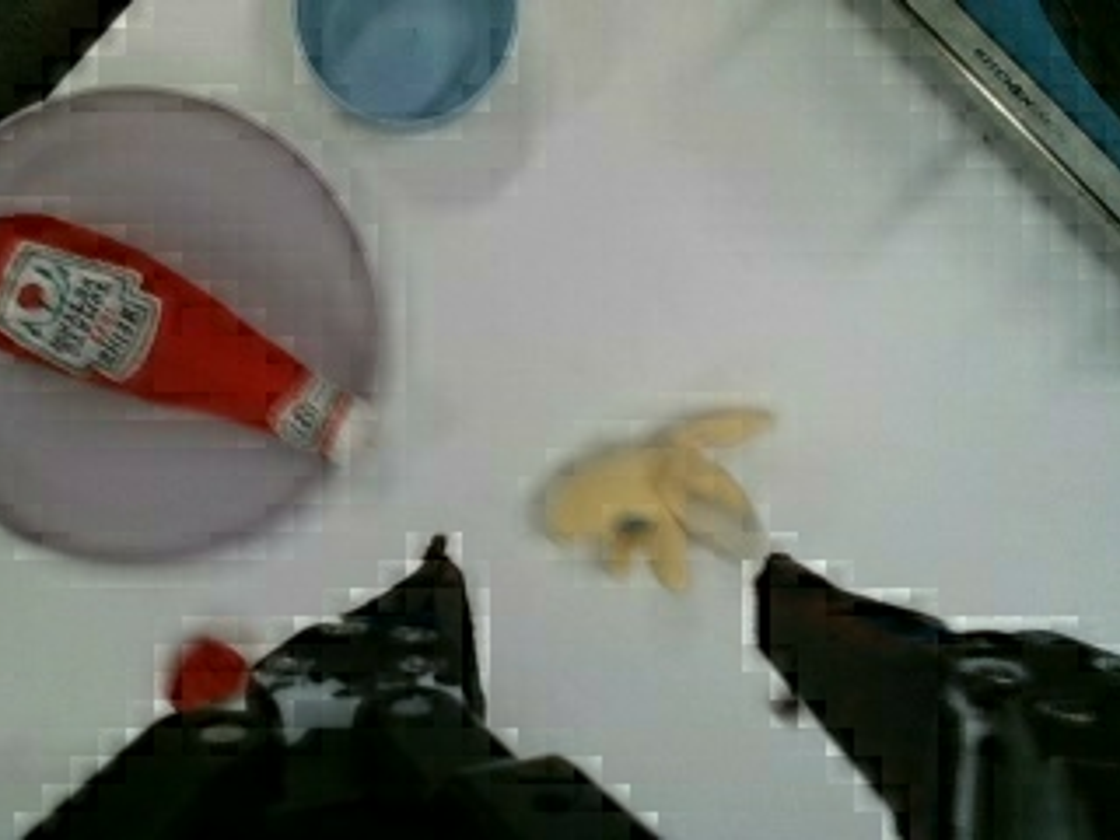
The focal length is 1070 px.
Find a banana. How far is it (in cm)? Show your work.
Pixel: (652, 502)
Edge pixels: (641, 436), (688, 567)
Size in pixels = sqrt((688 - 641)^2 + (567 - 436)^2) = 139 px
True size: about 7.7 cm
Depth = focal length * true size / size in pixels = 1070 * 7.7 / 139 = 59.3 cm
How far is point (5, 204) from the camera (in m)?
0.582
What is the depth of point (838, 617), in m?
0.157
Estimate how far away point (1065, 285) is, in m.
0.599
